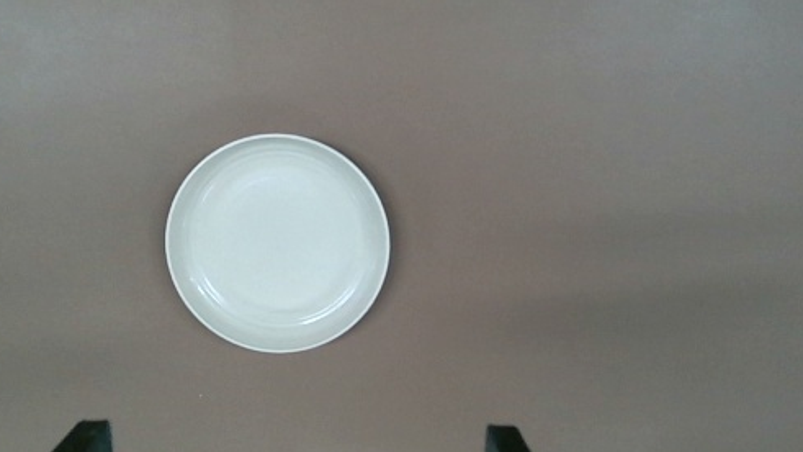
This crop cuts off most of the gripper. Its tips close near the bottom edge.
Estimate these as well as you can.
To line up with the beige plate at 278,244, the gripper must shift left.
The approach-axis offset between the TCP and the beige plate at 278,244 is 0.42 metres.
